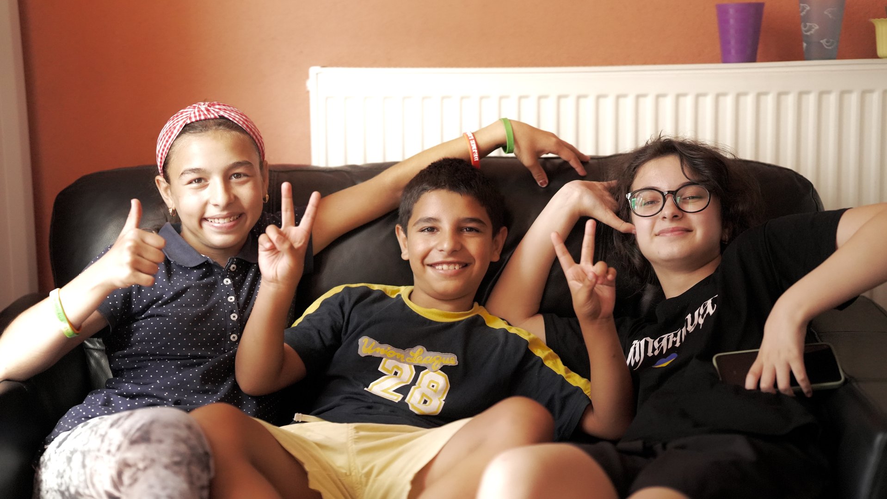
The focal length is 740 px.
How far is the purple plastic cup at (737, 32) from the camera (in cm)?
210.5
